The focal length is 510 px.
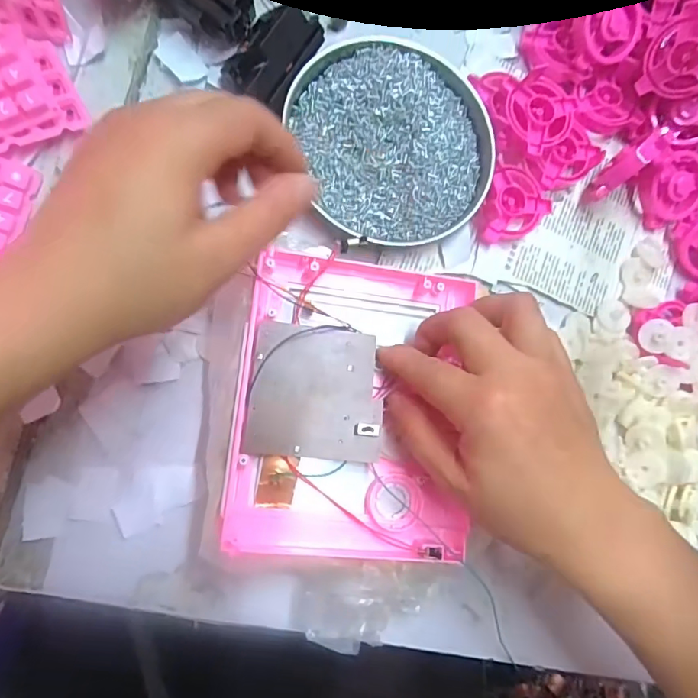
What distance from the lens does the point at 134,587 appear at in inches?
11.46

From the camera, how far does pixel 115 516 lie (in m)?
0.290

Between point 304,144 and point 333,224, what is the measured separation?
0.057 meters

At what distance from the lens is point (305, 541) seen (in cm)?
27.2

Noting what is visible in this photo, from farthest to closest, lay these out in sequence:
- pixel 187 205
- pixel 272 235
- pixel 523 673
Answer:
pixel 523 673
pixel 272 235
pixel 187 205

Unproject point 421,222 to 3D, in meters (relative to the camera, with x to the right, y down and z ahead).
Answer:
(0.047, -0.082, 0.329)

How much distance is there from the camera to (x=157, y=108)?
18.5 cm

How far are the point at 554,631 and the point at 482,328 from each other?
8.65 inches

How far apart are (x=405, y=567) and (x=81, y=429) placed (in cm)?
20.2

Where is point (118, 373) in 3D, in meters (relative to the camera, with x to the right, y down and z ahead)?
(-0.135, 0.015, 0.297)

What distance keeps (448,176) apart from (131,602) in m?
0.324

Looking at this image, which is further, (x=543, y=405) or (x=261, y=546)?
(x=261, y=546)

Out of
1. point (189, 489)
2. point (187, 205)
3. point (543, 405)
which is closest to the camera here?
point (187, 205)

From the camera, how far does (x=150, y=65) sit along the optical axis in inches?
12.53

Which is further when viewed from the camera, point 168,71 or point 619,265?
point 619,265

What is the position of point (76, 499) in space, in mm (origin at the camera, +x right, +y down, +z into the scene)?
(-155, 85, 288)

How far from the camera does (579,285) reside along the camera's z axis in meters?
0.362

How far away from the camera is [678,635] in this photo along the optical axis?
217 millimetres

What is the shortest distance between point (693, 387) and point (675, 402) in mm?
22

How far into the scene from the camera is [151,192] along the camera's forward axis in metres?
0.176

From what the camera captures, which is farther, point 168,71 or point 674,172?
point 674,172

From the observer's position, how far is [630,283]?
14.44 inches

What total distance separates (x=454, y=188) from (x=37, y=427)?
0.293 meters
